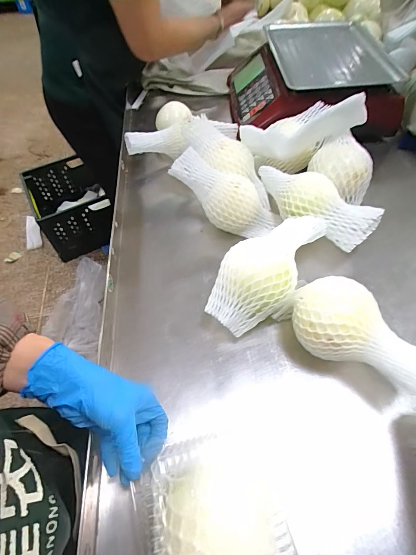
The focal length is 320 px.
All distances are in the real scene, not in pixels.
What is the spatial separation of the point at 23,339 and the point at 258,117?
2.034ft

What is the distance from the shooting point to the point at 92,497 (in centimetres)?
34.2

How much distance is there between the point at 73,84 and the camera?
82.4 cm

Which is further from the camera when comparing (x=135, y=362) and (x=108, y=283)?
(x=108, y=283)

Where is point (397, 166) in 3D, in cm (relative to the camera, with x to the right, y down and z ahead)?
(40.5, -23.8, 68.0)

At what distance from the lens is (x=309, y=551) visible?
1.069 feet

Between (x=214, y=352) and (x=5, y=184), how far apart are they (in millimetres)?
2457

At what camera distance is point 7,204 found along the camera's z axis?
207.9 centimetres

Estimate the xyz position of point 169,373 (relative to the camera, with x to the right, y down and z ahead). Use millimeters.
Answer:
(-52, 130, 430)

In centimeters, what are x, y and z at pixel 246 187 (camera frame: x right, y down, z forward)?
(6.4, -14.9, 52.9)

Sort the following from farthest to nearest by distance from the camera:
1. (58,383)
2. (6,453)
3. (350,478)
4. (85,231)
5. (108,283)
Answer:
(85,231), (108,283), (350,478), (58,383), (6,453)

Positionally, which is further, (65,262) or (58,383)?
(65,262)

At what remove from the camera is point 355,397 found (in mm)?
409

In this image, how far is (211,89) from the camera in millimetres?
857

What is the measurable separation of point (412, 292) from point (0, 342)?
54.6cm

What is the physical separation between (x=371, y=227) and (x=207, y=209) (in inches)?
10.20

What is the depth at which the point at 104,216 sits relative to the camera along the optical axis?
1634 mm

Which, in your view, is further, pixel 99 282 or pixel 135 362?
pixel 99 282

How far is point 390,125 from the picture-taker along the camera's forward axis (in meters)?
0.678

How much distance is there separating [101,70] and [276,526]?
3.252 ft

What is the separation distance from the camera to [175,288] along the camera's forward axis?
0.520 metres

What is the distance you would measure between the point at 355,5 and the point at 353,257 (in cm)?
98.1

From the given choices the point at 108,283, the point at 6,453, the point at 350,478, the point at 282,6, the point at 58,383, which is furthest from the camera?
the point at 282,6
